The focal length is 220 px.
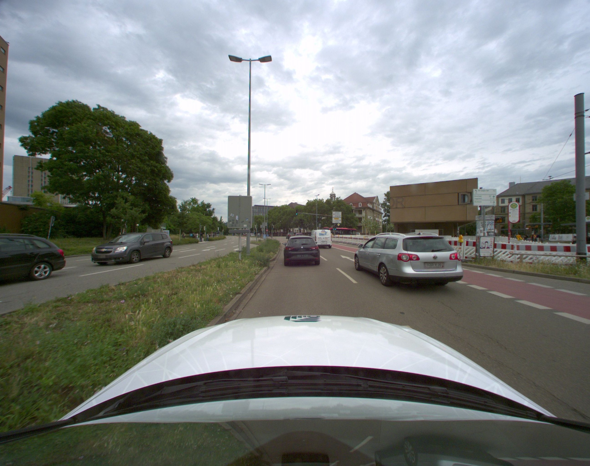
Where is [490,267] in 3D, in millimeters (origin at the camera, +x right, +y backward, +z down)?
(7601, -8786, 1406)

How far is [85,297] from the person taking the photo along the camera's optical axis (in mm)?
4430

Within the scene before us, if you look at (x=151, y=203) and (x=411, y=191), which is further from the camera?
(x=151, y=203)

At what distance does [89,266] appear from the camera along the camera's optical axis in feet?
35.0

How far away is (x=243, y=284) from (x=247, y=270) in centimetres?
231

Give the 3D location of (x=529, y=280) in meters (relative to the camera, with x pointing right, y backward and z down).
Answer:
(6.87, -6.57, 1.44)

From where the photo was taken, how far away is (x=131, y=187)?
2975 cm

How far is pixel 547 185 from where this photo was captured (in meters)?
78.8

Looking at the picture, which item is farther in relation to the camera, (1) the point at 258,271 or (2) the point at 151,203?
(2) the point at 151,203

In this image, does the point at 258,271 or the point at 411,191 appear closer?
the point at 258,271

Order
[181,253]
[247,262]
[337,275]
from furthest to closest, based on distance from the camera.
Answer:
[181,253] > [247,262] > [337,275]

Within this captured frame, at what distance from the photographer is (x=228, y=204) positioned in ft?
36.6

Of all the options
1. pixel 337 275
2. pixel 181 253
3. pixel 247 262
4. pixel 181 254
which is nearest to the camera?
pixel 337 275

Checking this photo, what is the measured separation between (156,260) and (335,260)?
10.2 metres

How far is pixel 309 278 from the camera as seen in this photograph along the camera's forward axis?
7215 mm

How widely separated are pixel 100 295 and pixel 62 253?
544 cm

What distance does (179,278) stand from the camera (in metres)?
6.40

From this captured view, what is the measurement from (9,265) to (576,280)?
16.5 meters

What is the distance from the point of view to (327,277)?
294 inches

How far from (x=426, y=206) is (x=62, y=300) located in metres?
30.3

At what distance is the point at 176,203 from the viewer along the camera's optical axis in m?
37.4

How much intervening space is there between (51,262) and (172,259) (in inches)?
224

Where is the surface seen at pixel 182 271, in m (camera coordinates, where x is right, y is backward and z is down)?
(-4.06, -7.68, 1.38)
